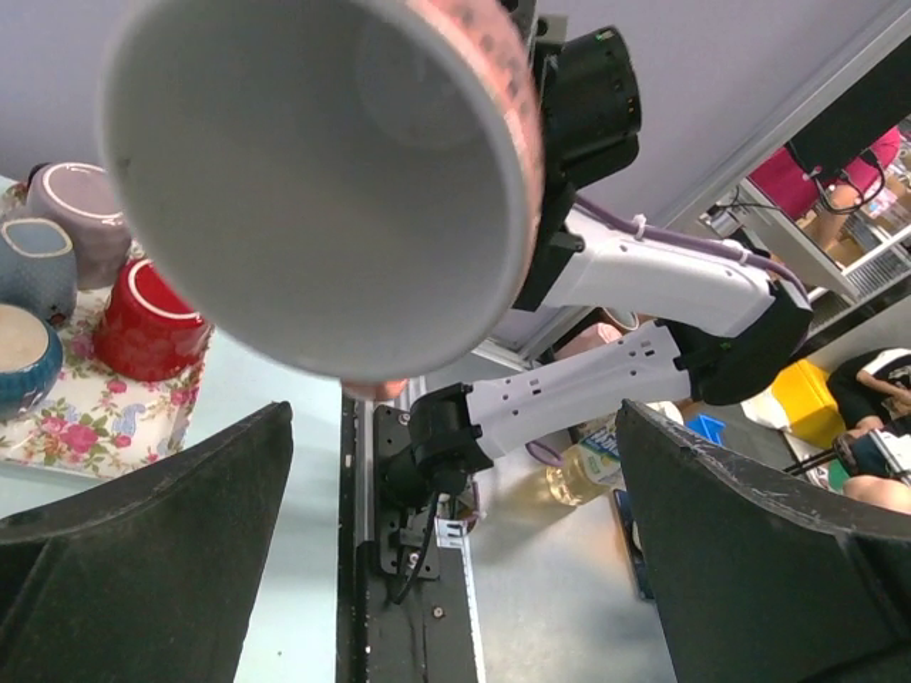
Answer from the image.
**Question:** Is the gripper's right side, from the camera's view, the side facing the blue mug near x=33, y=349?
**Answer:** No

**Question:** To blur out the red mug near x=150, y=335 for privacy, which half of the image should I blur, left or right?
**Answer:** Left

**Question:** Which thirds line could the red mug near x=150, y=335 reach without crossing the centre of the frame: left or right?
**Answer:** Left

